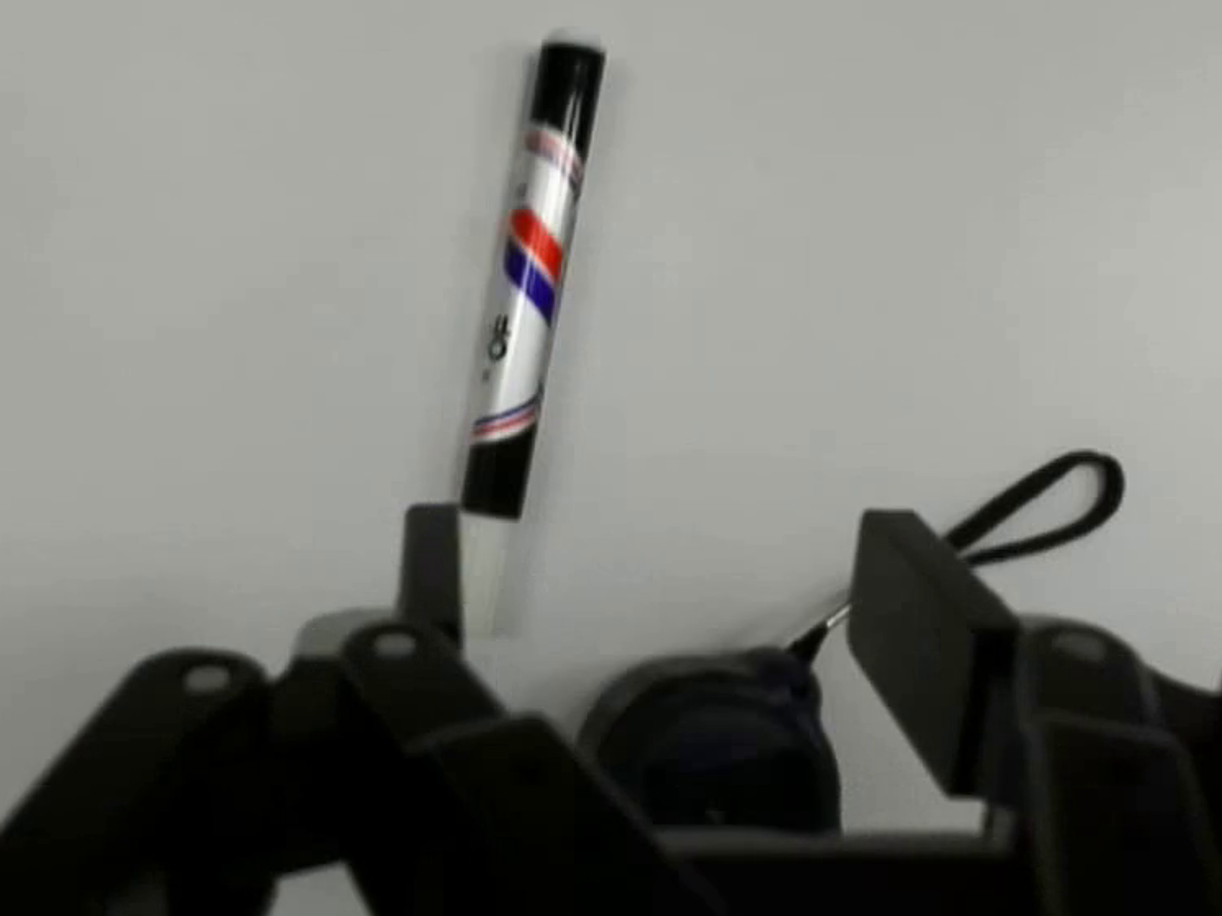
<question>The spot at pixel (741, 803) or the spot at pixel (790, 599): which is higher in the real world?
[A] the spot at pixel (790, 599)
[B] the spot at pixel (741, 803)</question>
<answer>B</answer>
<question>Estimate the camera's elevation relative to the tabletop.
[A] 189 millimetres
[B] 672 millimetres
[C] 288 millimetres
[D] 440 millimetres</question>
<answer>C</answer>
